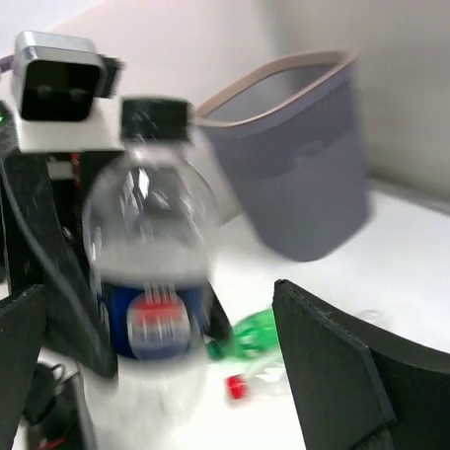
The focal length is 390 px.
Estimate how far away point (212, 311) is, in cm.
19.4
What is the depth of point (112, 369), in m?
0.166
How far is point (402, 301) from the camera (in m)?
0.565
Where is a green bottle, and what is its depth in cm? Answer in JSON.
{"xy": [256, 337], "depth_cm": 58.2}
